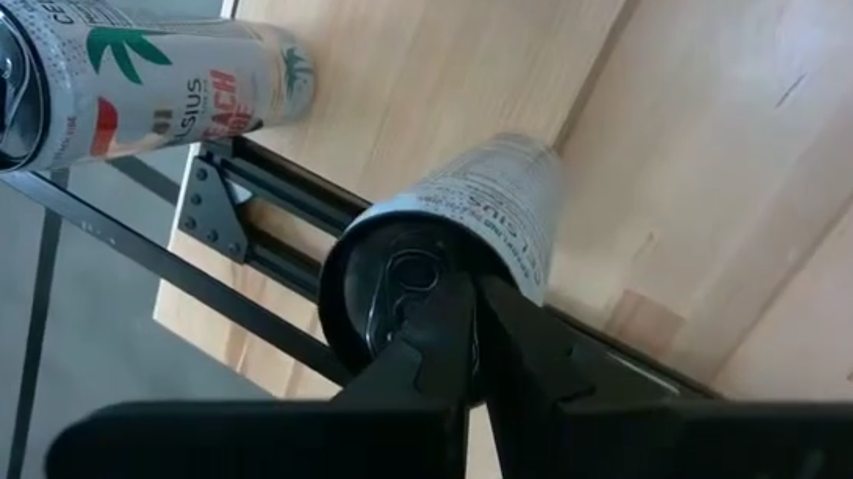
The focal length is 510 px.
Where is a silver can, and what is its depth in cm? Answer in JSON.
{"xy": [69, 82], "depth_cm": 14.9}
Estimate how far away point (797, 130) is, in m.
0.260
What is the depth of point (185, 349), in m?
1.649
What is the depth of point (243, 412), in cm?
3.5
